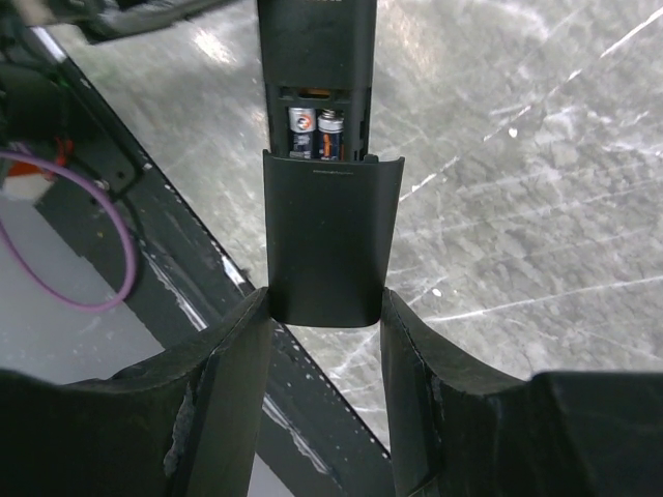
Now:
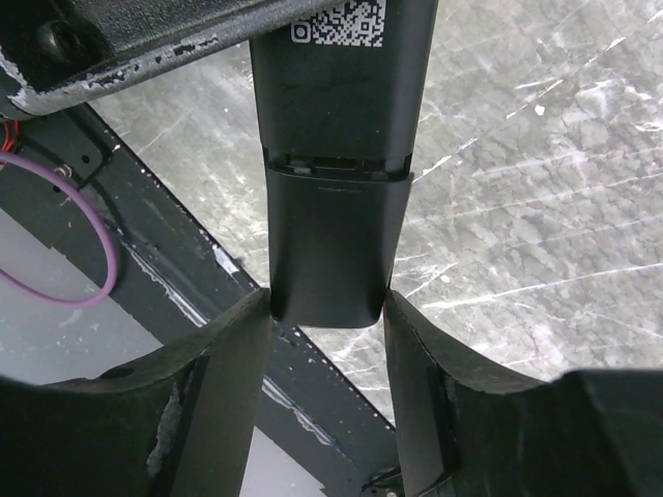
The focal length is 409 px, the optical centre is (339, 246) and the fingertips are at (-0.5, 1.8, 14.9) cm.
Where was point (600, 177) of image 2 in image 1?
[575, 193]
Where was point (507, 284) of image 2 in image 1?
[496, 299]
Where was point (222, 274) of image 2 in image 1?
[229, 285]
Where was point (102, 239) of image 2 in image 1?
[125, 247]
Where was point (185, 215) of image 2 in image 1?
[201, 228]
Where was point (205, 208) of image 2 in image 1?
[218, 221]
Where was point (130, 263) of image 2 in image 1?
[147, 271]
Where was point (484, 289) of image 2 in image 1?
[474, 304]
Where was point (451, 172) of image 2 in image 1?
[437, 188]
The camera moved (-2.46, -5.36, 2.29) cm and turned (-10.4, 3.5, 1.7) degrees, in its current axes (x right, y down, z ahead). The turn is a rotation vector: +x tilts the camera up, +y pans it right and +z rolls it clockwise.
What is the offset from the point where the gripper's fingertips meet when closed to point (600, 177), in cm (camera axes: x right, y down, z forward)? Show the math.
Match in image 1: (575, 193)
Lens distortion: small
With the camera's turn undone = (575, 193) rotated by (10.4, -3.5, -1.7) degrees = (549, 111)
Disparity in y = 111 − 177 = -66 px
Pixels from centre = 111 − 246 = -135 px
Depth = (focal length × move down − pixels from centre × move ahead) ÷ disparity = (409 × (-5.36) − (-135) × 2.29) ÷ (-66) = (-2192.24 − (-309.15)) ÷ (-66) = -1883.09 ÷ (-66) = 28.5 cm
Right of the camera ≈ 18.4 cm
Down from the camera ≈ -4.9 cm
From the fingertips = (right, down, depth) − fingertips = (18.4, -4.9, 28.5) − (-0.5, 1.8, 14.9) = (18.9, -6.7, 13.6) cm
Between the fingers? no
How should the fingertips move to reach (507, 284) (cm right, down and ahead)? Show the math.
Match in image 1: (496, 299)
Lens distortion: small
With the camera's turn undone = (496, 299) rotated by (10.4, -3.5, -1.7) degrees = (467, 220)
Disparity in y = 220 − 284 = -64 px
Pixels from centre = 220 − 246 = -26 px
Depth = (focal length × move down − pixels from centre × move ahead) ÷ disparity = (409 × (-5.36) − (-26) × 2.29) ÷ (-64) = (-2192.24 − (-59.54)) ÷ (-64) = -2132.7 ÷ (-64) = 33.3 cm
Right of the camera = (x − centre x) × depth ÷ focal length = (507 − 339) × 33.3 ÷ 409 = 13.7 cm
Down from the camera = (y − centre y) × depth ÷ focal length = (284 − 246) × 33.3 ÷ 409 = 3.1 cm
From the fingertips = (right, down, depth) − fingertips = (13.7, 3.1, 33.3) − (-0.5, 1.8, 14.9) = (14.2, 1.3, 18.4) cm
Between the fingers? no
